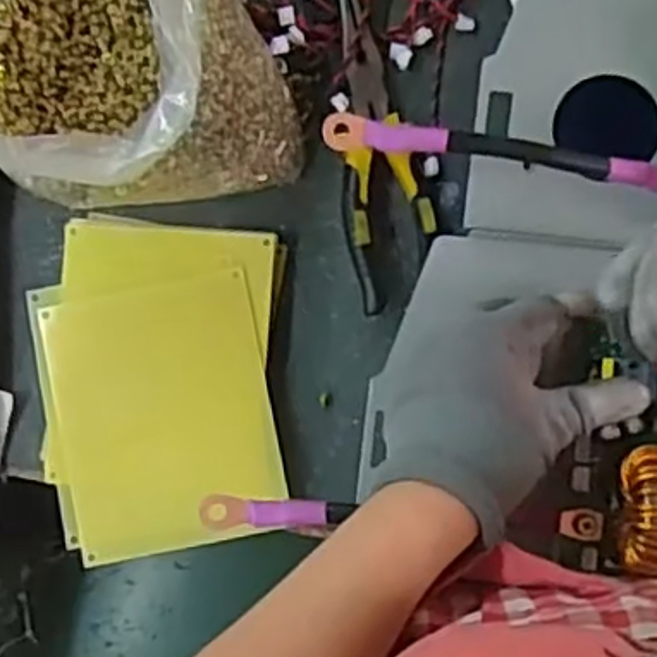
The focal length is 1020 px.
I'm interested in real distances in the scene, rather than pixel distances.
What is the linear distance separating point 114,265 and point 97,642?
0.85 metres

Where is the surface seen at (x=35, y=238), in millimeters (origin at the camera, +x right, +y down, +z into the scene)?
(-180, -55, 628)

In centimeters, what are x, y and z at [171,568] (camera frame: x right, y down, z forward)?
(-20.9, 31.9, 134.7)

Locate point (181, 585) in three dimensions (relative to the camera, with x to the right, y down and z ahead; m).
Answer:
(-0.195, 0.341, 1.346)

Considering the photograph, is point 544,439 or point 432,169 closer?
point 544,439

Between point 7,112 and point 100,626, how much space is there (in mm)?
953

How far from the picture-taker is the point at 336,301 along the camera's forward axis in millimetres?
611

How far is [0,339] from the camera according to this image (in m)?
0.61

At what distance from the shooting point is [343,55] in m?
0.60

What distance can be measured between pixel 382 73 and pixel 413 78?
2.3 cm

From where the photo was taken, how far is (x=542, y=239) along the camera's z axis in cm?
51.0

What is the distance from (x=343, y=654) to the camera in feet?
1.21

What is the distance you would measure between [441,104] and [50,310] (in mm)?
263

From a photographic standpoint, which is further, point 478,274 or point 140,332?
point 140,332

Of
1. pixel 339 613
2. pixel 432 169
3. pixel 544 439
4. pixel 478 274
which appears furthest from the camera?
pixel 432 169

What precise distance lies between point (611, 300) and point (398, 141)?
185 millimetres

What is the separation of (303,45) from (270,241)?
0.390ft

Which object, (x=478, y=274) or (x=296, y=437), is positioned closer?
(x=478, y=274)

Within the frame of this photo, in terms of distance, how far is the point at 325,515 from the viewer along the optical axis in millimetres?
480

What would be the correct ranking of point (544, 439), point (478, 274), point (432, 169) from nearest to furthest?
point (544, 439)
point (478, 274)
point (432, 169)

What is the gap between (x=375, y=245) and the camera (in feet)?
1.97

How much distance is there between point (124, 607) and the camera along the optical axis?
133.0cm

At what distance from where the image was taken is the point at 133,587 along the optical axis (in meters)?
1.33
